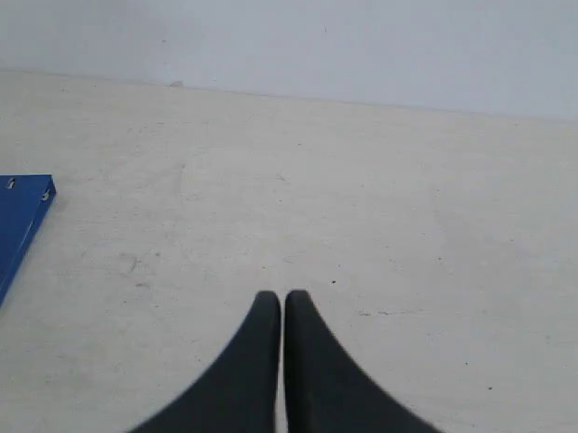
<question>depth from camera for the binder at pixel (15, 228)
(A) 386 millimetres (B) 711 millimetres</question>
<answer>A</answer>
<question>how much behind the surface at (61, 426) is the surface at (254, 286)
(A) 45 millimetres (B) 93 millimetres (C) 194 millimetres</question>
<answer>B</answer>
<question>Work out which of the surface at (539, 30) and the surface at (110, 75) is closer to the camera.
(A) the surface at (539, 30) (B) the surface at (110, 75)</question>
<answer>A</answer>
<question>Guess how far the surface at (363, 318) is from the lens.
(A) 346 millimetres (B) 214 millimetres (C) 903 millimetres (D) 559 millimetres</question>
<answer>A</answer>
